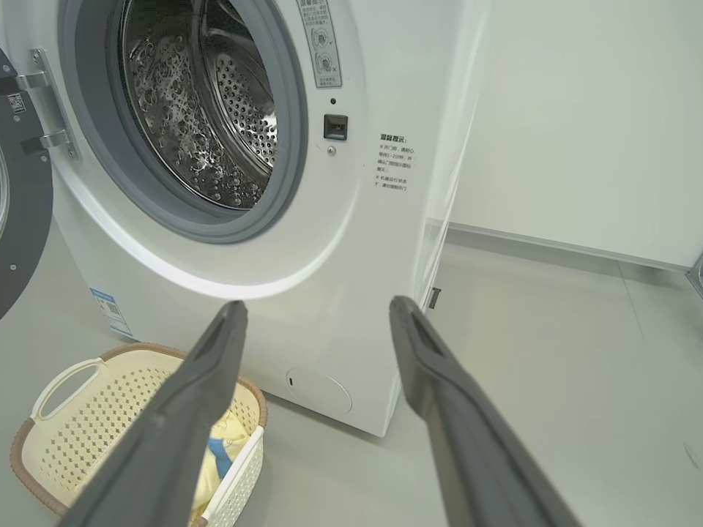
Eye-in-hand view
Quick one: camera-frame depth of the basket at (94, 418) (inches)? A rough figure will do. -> approximately 19 inches
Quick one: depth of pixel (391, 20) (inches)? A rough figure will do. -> approximately 10 inches
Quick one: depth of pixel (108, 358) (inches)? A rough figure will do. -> approximately 19 inches
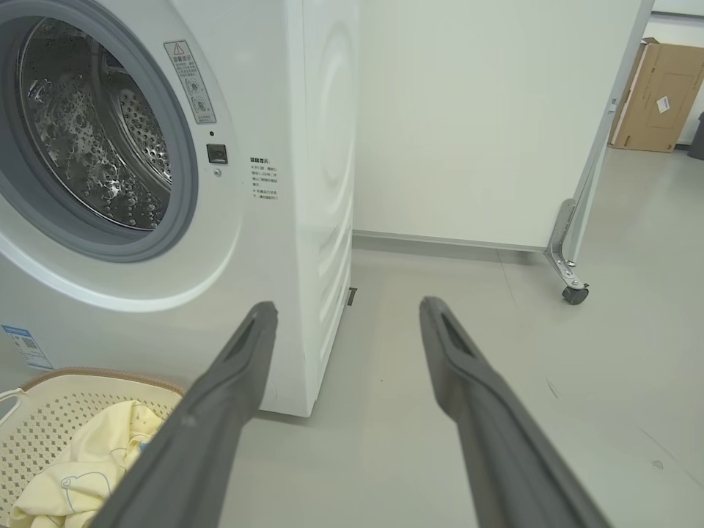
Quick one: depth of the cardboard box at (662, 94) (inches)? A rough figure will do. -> approximately 91 inches
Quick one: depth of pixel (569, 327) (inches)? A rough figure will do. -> approximately 34 inches
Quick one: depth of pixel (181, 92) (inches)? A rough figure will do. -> approximately 14 inches
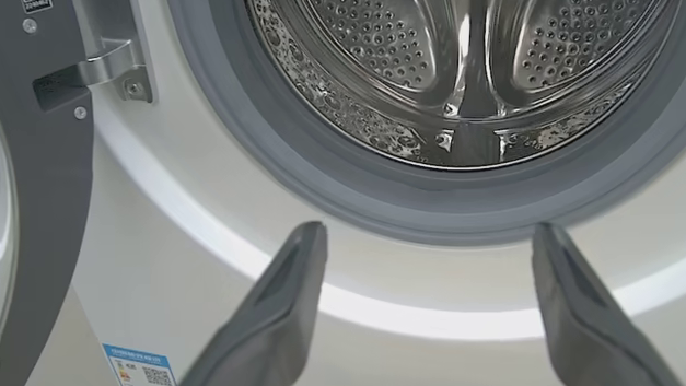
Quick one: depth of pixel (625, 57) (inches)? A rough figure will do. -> approximately 11 inches
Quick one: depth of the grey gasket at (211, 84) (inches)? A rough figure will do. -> approximately 13 inches
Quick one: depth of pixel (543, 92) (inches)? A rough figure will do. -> approximately 12 inches
